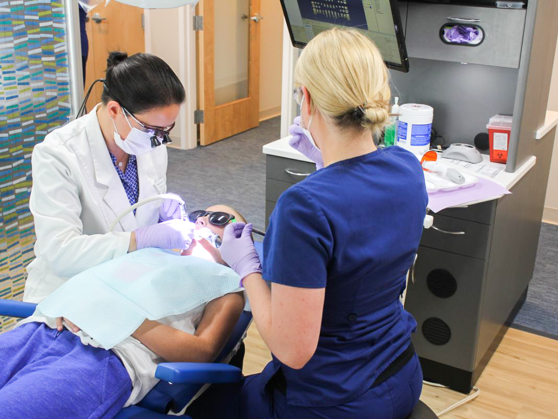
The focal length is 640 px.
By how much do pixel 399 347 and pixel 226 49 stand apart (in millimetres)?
4203

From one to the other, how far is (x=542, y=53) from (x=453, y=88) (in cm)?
36

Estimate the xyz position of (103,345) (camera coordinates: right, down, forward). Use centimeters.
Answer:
(-38, 30, 141)

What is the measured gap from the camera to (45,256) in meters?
1.62

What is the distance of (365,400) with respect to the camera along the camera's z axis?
1238 millimetres

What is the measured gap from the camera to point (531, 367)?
2.44 meters

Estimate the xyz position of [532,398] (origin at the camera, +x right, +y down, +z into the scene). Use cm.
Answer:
(89, 66, 226)

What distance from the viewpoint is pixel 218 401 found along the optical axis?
4.95ft

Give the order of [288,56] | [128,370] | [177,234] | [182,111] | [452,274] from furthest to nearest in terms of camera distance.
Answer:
[182,111] > [288,56] > [452,274] > [177,234] > [128,370]

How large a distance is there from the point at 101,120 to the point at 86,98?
9.3 inches

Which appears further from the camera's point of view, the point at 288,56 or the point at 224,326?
the point at 288,56

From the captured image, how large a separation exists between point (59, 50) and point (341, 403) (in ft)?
5.34

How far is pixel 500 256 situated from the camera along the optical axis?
2245 mm

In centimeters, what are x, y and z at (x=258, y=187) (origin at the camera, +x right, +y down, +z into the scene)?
(-13, -14, 411)

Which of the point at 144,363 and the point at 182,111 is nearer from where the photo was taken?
the point at 144,363

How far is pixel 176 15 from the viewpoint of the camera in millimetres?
4642

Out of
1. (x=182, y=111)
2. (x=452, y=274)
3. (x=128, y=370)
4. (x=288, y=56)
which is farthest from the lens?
(x=182, y=111)

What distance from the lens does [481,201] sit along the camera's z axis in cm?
200

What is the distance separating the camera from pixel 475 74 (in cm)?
242

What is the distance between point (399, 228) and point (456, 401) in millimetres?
1307

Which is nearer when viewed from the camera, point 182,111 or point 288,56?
point 288,56

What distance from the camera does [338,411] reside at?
1.23 m

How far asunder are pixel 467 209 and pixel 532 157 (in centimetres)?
49
